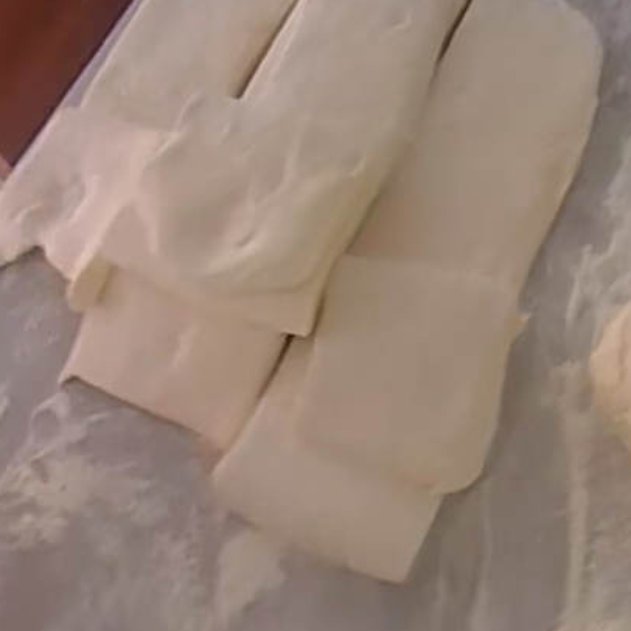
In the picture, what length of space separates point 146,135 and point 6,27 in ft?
2.968

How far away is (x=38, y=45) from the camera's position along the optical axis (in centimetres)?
137.9

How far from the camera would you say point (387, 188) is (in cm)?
53.1

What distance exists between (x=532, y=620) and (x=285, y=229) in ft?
0.762

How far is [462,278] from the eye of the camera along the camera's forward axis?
19.66 inches

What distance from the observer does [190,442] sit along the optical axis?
19.90 inches

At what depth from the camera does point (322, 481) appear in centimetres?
47.0

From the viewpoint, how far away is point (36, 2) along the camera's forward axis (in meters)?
1.318

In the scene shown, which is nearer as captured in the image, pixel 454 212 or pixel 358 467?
pixel 358 467

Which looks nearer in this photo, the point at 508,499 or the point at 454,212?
the point at 508,499

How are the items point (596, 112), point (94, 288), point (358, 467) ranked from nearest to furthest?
point (358, 467) < point (94, 288) < point (596, 112)

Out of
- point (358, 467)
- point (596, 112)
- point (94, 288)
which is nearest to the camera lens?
point (358, 467)

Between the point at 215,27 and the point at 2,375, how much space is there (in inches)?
10.89

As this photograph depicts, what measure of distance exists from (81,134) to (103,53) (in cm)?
9.0

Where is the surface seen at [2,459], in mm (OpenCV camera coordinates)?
(-174, 79, 516)

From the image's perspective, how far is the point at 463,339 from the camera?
47.4cm

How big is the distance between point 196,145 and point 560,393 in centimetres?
24.5

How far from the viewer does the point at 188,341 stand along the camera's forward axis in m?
0.491

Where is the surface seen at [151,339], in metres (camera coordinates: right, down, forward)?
(-0.090, 0.013, 0.500)

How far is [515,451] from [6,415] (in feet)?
0.946

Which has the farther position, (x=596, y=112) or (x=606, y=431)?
(x=596, y=112)

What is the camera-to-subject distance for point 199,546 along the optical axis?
0.482 meters

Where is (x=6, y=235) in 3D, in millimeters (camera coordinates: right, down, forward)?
(-191, -50, 564)
